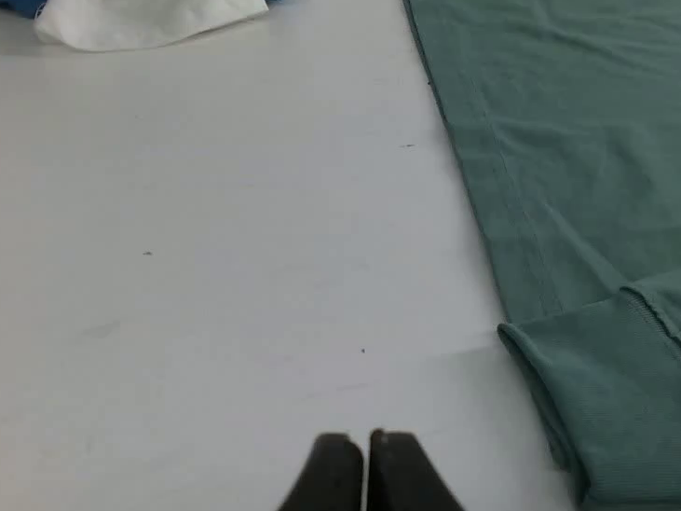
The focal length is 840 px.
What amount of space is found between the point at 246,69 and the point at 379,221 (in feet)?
0.563

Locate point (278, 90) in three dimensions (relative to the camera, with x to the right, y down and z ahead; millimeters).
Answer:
(-35, -92, 476)

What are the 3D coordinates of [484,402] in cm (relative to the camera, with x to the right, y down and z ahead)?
(5.0, 5.1, 28.9)

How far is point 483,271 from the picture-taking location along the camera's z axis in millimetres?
344

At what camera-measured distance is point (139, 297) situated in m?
0.341

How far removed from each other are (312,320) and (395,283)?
0.128 feet

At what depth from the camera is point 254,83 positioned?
1.593 feet

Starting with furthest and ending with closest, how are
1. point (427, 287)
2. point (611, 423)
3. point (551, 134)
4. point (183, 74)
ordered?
point (183, 74) > point (551, 134) > point (427, 287) > point (611, 423)

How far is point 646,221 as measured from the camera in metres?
0.361

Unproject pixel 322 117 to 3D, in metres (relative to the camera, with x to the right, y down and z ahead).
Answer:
(-0.009, -0.073, 0.451)

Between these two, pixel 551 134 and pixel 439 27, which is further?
pixel 439 27

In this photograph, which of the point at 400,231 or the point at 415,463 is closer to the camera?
the point at 415,463

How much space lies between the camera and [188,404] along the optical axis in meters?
0.295

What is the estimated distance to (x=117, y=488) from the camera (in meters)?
0.268

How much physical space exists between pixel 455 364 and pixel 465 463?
45 mm

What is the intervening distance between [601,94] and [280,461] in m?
0.279

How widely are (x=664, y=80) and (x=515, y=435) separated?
26.4 centimetres

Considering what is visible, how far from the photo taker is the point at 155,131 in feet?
1.465

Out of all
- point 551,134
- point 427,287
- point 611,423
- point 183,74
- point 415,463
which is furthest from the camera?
point 183,74

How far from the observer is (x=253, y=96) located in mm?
473

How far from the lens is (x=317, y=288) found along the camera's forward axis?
341 mm

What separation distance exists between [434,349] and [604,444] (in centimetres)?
7.4

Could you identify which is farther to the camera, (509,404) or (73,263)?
(73,263)
